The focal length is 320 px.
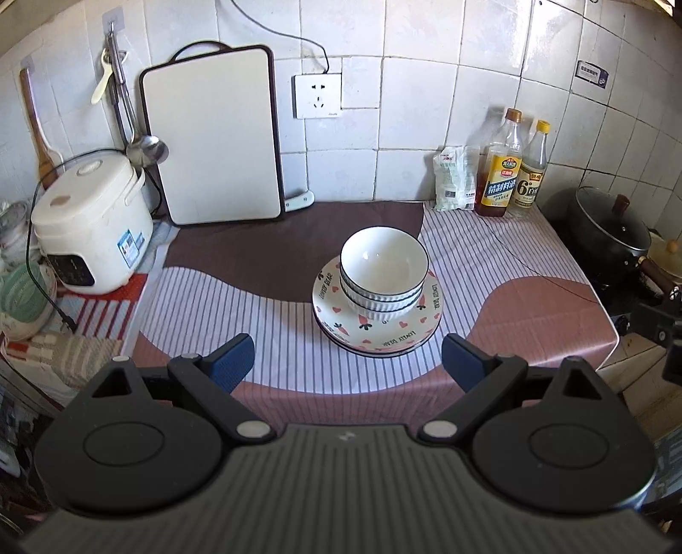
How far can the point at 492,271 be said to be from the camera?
23.03 inches

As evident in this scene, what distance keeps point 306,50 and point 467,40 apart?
31.5 cm

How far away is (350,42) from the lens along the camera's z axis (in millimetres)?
482

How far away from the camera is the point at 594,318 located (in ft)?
1.62

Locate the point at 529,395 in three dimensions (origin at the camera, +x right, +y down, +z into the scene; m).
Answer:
(0.060, 0.042, 0.084)

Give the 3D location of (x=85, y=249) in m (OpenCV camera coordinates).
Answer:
(-0.463, -0.027, 0.429)

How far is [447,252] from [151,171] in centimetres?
66.7

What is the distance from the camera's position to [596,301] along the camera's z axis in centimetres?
52.5

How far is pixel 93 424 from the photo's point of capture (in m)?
0.05

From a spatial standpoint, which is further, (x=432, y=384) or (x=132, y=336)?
(x=132, y=336)

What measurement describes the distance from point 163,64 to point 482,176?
73.3cm

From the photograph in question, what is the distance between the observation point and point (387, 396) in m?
0.43

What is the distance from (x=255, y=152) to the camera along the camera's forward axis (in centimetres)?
58.8

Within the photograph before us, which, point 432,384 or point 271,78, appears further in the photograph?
point 271,78

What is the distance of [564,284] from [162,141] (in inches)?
35.28

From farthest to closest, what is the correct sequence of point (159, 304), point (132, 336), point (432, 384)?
point (159, 304), point (132, 336), point (432, 384)

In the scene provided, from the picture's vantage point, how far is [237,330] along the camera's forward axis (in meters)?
0.49

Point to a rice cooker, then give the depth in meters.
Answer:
(90, 221), 0.418 meters

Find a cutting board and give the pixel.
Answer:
(213,136)
